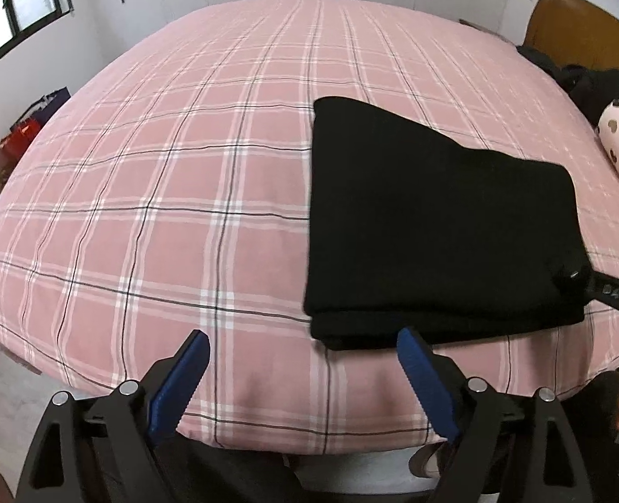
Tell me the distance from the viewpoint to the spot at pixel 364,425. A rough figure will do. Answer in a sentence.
The spot at pixel 364,425 lies at roughly 14 centimeters from the camera.

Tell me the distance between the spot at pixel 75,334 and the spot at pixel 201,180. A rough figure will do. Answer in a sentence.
The 3D distance between the spot at pixel 75,334 and the spot at pixel 201,180 comes to 18 centimeters.

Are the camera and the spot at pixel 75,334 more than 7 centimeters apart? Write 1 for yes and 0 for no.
1

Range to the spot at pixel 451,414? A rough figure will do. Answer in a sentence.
The distance from the camera to the spot at pixel 451,414 is 6 centimeters.

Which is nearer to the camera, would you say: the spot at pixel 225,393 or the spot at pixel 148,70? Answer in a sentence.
Of the spot at pixel 225,393 and the spot at pixel 148,70, the lower depth value goes to the spot at pixel 225,393.

